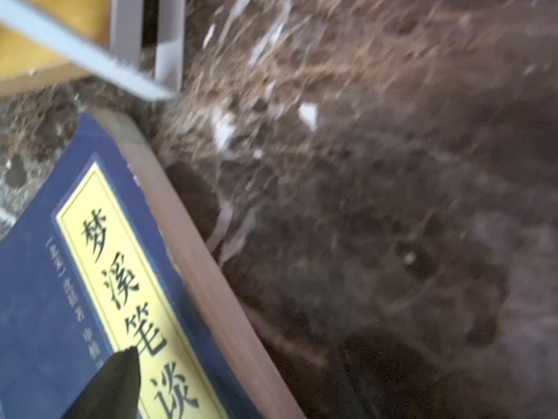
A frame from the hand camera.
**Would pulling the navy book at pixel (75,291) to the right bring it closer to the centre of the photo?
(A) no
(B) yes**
B

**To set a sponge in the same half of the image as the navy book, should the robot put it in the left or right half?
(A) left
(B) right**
A

